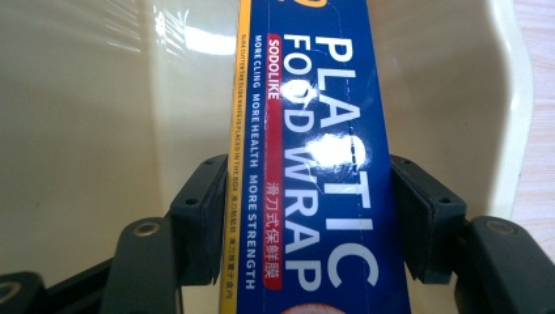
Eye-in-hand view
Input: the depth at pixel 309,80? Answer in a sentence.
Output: The camera sees pixel 309,80 at a depth of 9.3 cm.
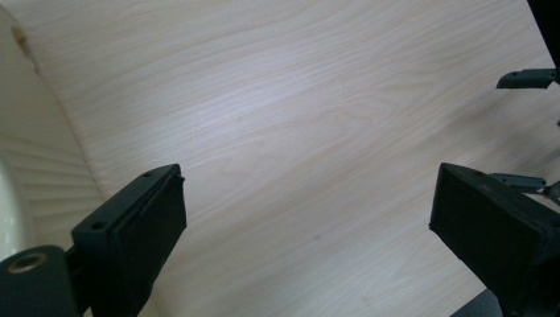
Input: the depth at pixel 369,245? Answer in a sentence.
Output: The camera sees pixel 369,245 at a depth of 29.9 cm.
